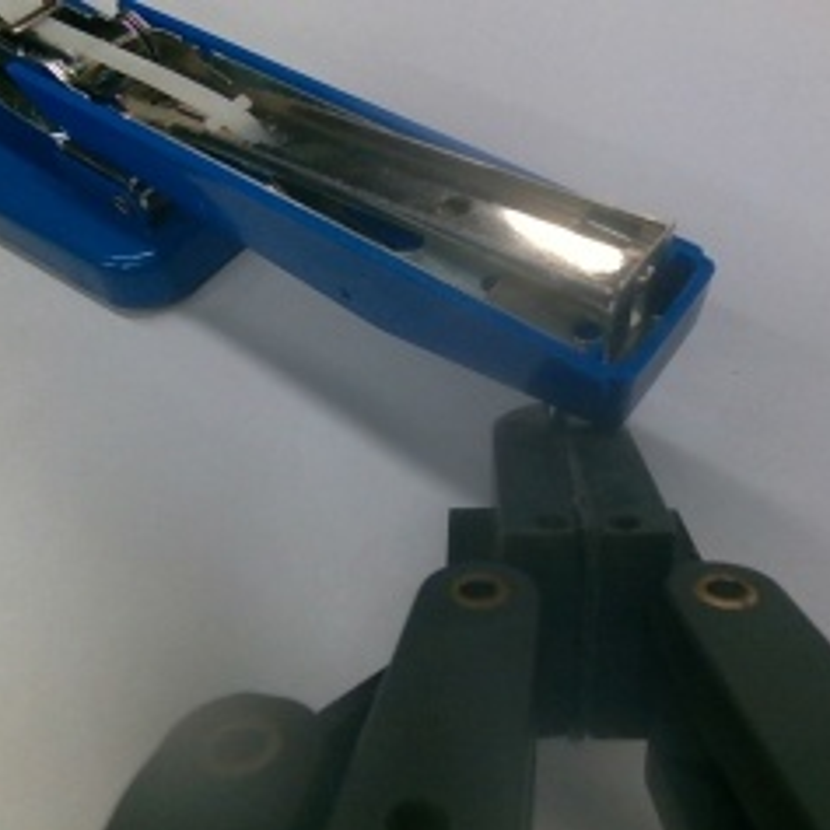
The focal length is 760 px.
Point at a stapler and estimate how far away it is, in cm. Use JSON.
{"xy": [145, 152], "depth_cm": 11.5}
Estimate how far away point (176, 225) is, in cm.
13.1
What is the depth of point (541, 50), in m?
0.18
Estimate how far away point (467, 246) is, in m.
0.10
